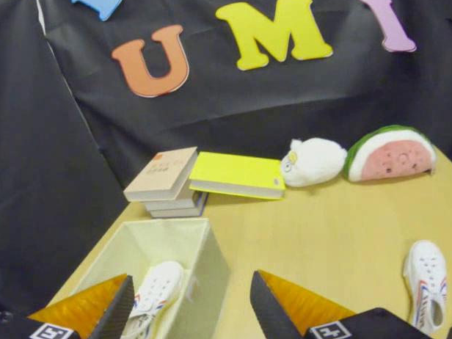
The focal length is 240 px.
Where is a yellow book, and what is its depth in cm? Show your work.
Pixel: (238, 177)
Edges: (191, 171), (283, 180)
Size in the image = √((283 - 191)² + (180 - 171)²) = 92 px
True size ≈ 26.7 cm
Depth = focal length × true size / size in the image = 240 × 26.7 / 92 = 69.7 cm
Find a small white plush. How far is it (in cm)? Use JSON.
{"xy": [314, 161], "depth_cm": 57.4}
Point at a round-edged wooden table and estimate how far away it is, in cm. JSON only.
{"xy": [340, 233], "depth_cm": 43.1}
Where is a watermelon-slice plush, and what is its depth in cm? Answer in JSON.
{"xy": [391, 154], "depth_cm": 44.5}
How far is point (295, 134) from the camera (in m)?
0.811
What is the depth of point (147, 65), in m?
0.847
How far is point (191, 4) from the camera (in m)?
0.647
